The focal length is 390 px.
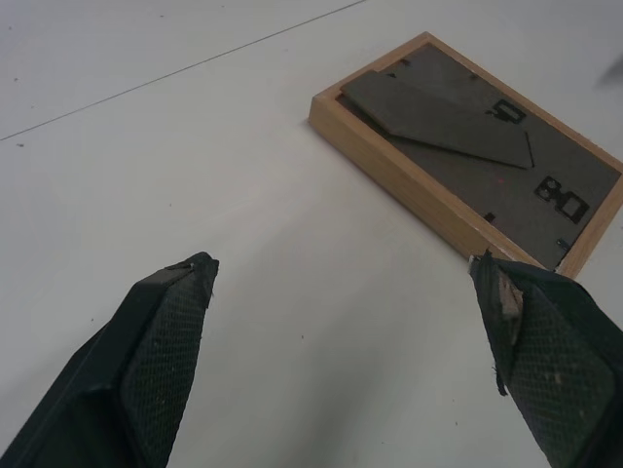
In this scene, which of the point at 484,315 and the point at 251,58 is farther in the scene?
the point at 251,58

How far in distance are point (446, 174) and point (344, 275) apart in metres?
0.078

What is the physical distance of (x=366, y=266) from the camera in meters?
0.196

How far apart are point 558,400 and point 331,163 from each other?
178mm

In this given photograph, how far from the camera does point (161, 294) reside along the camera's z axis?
0.073 metres

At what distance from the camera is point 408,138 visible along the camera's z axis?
0.213 m

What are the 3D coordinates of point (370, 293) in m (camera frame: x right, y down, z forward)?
(0.029, 0.029, 0.189)

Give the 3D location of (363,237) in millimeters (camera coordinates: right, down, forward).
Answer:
(28, 1, 205)

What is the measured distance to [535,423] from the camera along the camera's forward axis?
74mm

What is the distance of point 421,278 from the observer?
0.648ft

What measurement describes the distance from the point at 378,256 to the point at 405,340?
45 millimetres

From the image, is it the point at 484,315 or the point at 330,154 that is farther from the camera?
the point at 330,154

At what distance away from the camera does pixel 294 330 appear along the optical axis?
17.3 cm

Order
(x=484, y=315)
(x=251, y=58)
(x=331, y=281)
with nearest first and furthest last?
(x=484, y=315), (x=331, y=281), (x=251, y=58)

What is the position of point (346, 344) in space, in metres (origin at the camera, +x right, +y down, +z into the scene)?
(0.016, 0.049, 0.174)

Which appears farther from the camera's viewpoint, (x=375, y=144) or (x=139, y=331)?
(x=375, y=144)

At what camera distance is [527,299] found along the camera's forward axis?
7.6cm

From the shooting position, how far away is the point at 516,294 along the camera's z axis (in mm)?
80

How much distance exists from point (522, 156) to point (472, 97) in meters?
0.050

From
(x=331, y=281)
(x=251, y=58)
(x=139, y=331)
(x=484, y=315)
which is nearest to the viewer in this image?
(x=139, y=331)

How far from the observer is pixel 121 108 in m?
0.225

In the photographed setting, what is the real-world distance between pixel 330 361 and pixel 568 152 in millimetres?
190

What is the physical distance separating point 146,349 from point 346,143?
0.588 ft
